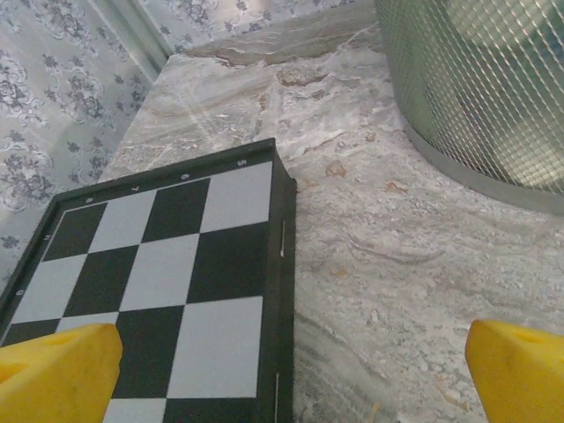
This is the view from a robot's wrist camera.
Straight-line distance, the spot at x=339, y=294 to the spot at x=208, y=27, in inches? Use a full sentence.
Between the spot at x=339, y=294 and the spot at x=208, y=27, the distance is 15.6in.
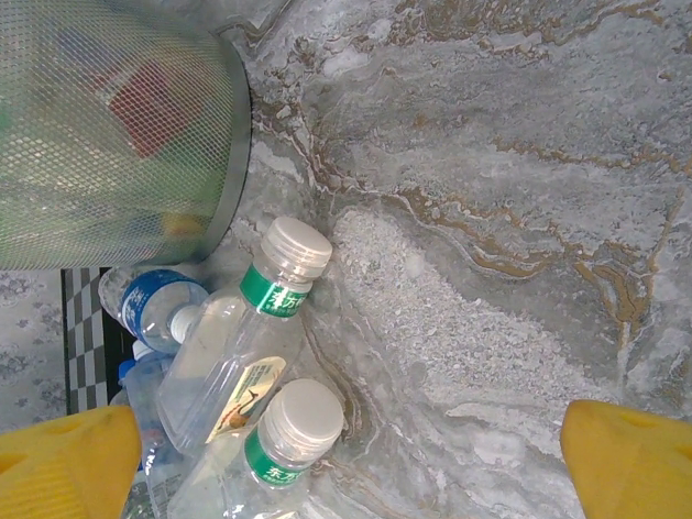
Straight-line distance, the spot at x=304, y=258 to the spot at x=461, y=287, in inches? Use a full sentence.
Between the spot at x=304, y=258 and the spot at x=461, y=287, the distance is 3.5in.
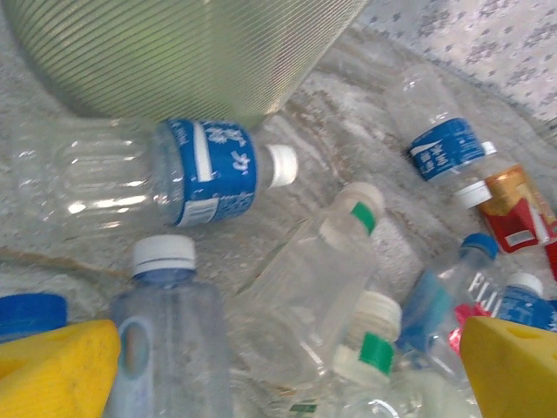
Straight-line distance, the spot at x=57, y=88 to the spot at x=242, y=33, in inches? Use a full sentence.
Between the spot at x=57, y=88 and the spot at x=242, y=33, the distance is 5.0in.
